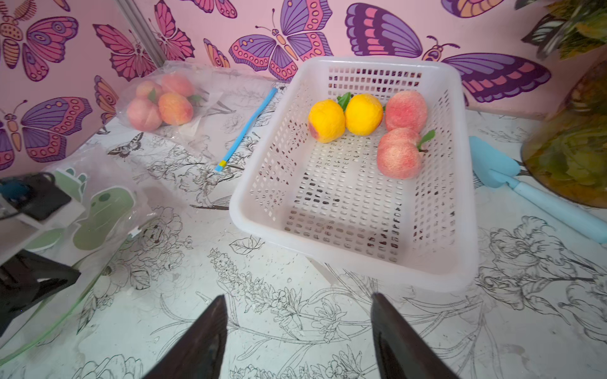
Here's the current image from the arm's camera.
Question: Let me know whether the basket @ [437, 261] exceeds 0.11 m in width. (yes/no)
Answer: Yes.

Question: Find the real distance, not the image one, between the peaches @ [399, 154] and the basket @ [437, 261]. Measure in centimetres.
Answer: The basket @ [437, 261] lies at a distance from the peaches @ [399, 154] of about 14.8 cm.

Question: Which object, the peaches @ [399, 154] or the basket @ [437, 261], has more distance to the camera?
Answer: Comparing the basket @ [437, 261] and the peaches @ [399, 154], the more distant object is the peaches.

